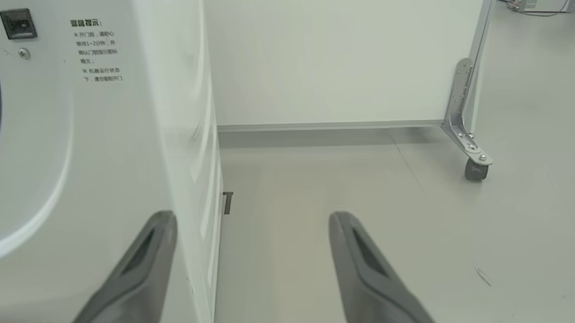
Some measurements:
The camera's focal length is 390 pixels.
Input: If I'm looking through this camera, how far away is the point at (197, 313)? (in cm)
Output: 41.5
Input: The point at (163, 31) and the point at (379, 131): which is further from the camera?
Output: point at (379, 131)
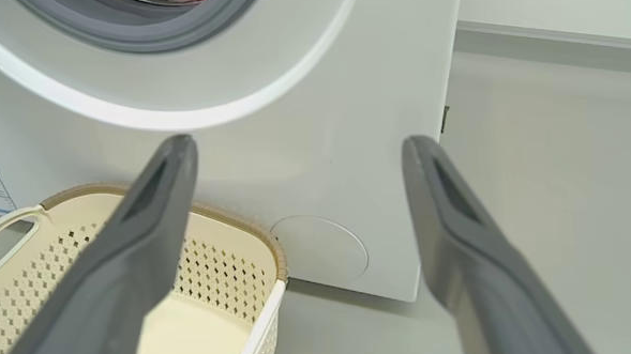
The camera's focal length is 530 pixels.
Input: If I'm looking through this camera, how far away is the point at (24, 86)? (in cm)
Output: 48.3
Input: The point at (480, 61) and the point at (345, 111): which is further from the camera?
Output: point at (480, 61)
